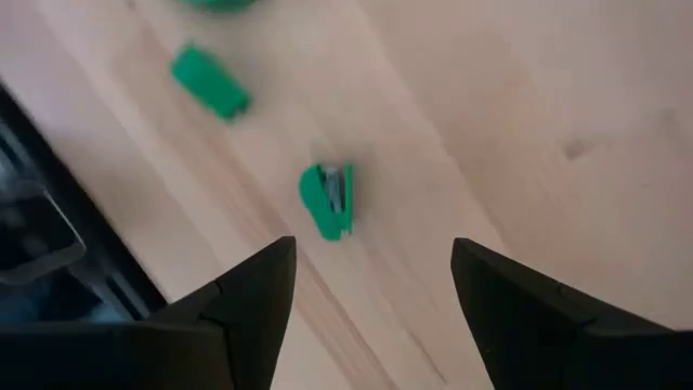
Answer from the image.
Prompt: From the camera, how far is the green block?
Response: Looks like 16.6 centimetres.

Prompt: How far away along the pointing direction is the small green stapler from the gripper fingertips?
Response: 6.6 centimetres from the fingertips.

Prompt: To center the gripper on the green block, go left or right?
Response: The green block? left.

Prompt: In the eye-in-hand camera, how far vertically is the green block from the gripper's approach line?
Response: About 4.8 centimetres up.

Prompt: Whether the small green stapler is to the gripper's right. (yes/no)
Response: no

